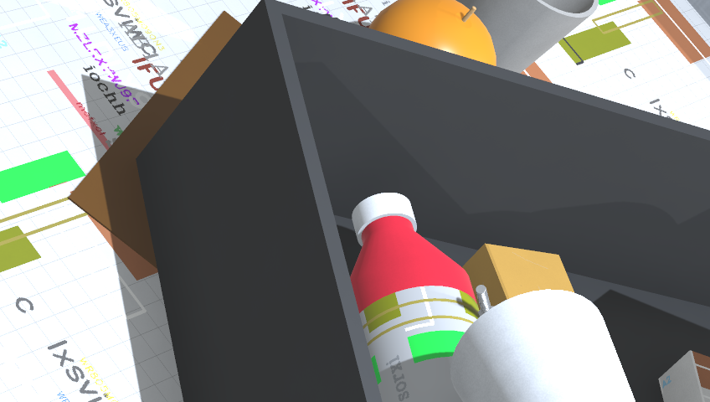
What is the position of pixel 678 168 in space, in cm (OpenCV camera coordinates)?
(16.8, -1.7, 122.1)

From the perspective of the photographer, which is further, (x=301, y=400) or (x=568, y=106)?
(x=568, y=106)

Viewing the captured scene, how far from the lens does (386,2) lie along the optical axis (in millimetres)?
1348

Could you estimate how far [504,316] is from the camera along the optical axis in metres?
1.01

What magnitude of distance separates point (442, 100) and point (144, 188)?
15.0 cm

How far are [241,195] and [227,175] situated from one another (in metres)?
0.02

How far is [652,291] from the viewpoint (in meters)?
1.30

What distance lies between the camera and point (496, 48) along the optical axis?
130.1 cm

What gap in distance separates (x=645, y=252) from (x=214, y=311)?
0.32 meters

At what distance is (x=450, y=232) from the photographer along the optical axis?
1.22 meters

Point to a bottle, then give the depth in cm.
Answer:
(409,302), 108.5 cm

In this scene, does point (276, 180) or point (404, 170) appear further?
point (404, 170)

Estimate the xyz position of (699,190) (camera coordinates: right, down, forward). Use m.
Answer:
(0.182, -0.006, 1.240)

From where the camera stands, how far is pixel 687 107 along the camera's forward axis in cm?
146.4

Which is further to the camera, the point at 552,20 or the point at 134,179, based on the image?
the point at 552,20

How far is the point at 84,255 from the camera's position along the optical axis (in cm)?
107.4

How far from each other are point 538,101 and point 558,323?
182mm

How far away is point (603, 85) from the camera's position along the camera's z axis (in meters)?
1.43
